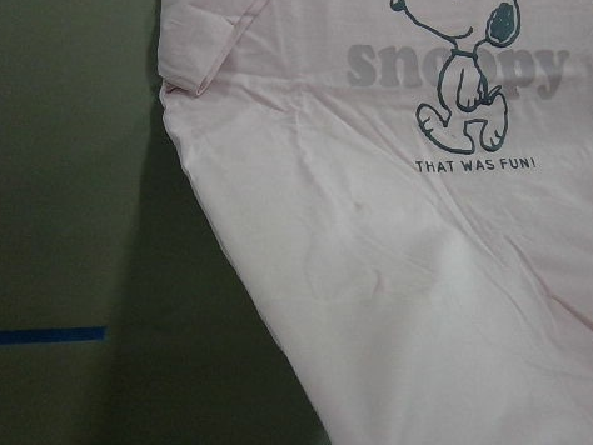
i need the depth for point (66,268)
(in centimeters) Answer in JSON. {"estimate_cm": 43.7}
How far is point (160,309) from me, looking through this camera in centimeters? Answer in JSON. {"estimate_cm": 45.0}
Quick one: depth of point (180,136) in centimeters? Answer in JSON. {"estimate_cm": 43.2}
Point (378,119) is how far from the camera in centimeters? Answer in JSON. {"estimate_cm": 48.2}
